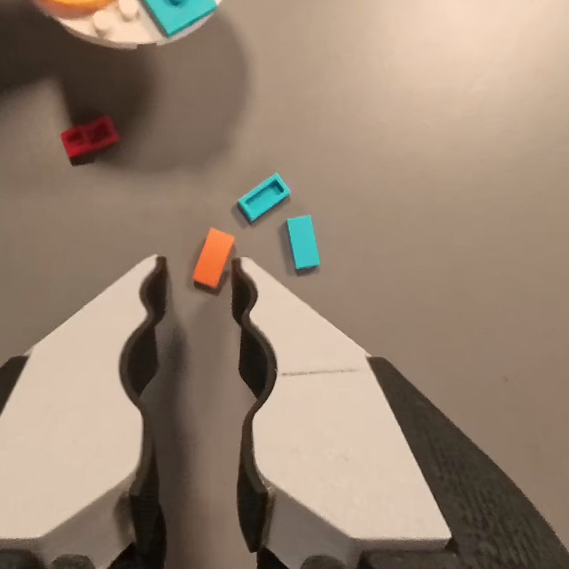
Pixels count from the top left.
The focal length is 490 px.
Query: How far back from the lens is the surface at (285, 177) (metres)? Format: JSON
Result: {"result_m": 0.164}
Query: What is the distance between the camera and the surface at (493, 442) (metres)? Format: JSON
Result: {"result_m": 0.168}
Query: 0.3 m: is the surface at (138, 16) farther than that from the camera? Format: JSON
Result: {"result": false}
